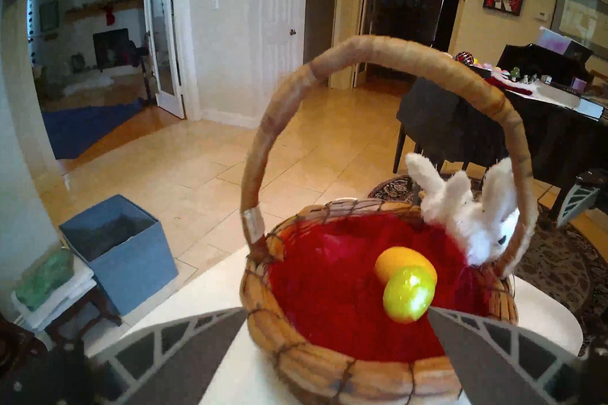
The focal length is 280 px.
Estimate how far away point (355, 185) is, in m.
2.208
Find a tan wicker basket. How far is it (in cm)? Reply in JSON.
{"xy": [377, 395], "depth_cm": 16.3}
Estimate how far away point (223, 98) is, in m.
2.880
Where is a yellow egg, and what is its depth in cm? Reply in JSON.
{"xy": [395, 258], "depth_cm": 23.5}
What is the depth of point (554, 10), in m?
1.856
